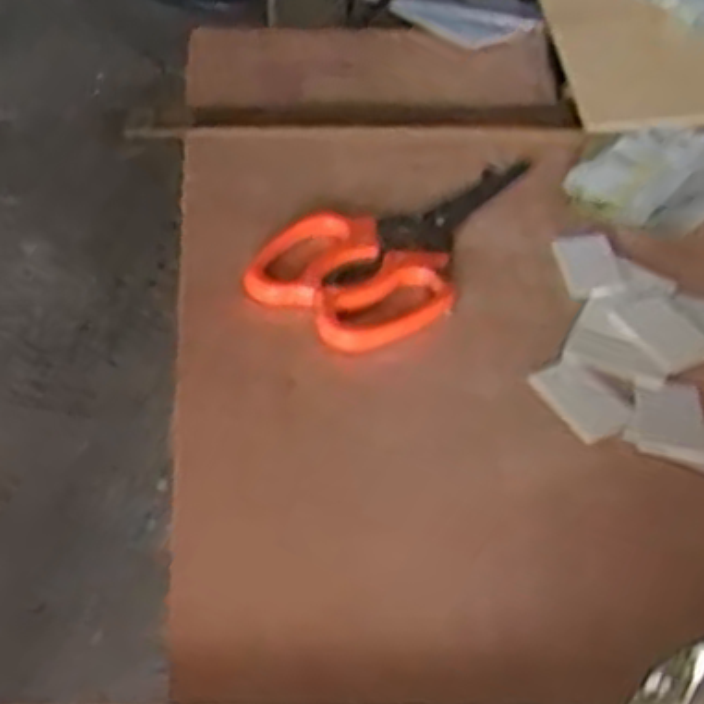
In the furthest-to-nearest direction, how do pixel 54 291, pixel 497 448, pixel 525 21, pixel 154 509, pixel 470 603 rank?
pixel 54 291, pixel 154 509, pixel 525 21, pixel 497 448, pixel 470 603

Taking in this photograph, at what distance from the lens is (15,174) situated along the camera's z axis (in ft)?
6.21

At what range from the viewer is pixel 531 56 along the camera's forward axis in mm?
734

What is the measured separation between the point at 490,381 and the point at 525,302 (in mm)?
58

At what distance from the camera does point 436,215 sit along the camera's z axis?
610 millimetres

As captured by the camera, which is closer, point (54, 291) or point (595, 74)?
point (595, 74)

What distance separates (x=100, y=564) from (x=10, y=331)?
0.44 metres

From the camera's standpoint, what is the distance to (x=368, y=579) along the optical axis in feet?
1.51

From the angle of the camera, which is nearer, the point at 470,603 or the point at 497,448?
the point at 470,603

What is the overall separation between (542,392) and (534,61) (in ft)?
0.90

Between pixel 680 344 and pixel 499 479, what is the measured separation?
120 millimetres

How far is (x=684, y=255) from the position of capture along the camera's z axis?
618mm

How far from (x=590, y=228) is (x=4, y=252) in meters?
1.33

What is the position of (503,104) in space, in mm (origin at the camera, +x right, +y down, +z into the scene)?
(85, -139, 702)

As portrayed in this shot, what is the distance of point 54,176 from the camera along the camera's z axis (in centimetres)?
187.6

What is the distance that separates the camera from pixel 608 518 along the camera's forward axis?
0.49 meters

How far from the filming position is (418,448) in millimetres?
506

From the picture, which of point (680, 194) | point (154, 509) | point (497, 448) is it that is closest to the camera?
point (497, 448)

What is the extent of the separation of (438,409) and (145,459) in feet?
3.27

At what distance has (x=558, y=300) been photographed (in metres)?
0.58

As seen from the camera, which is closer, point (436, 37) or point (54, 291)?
point (436, 37)

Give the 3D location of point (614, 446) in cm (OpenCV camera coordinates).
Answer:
(10.7, 3.9, 51.5)

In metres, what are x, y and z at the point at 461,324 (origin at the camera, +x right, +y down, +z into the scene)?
(0.049, -0.013, 0.568)
